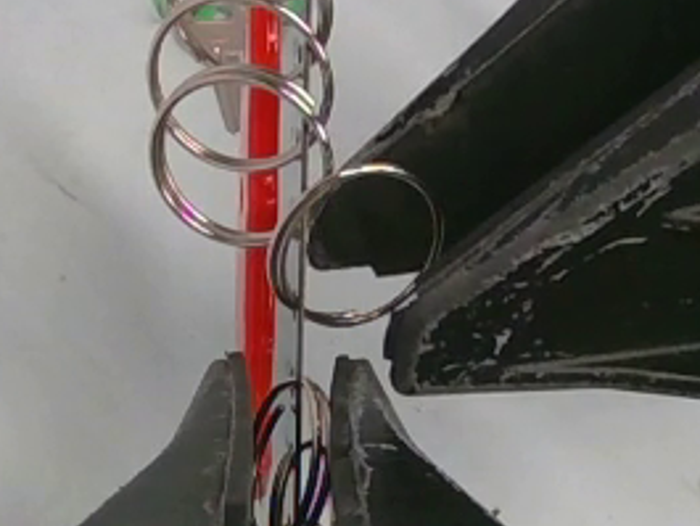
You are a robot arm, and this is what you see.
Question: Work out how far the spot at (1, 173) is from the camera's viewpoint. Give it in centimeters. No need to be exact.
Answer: about 31 cm

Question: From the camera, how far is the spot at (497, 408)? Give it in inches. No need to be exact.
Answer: about 13 in

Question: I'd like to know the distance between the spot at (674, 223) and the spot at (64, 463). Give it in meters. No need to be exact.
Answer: about 0.20 m

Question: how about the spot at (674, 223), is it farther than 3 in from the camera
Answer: yes

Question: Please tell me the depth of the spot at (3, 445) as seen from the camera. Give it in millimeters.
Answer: about 271 mm

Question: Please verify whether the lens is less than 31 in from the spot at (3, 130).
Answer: yes

